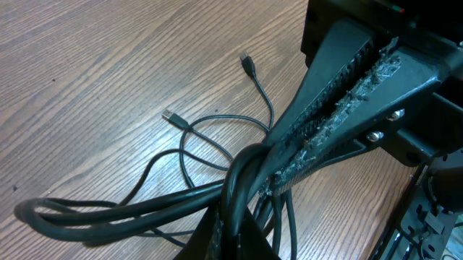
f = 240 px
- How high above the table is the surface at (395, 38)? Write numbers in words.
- Twenty-seven centimetres.
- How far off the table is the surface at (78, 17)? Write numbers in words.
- Zero centimetres.
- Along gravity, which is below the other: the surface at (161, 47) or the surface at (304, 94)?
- The surface at (161, 47).
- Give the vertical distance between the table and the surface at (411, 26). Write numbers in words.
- Twenty-seven centimetres.
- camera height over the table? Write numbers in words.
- Thirty-three centimetres.
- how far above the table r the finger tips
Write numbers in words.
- Twenty-three centimetres.
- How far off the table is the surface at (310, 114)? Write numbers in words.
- Twenty-four centimetres.
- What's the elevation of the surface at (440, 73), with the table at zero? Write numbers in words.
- Twenty-seven centimetres.
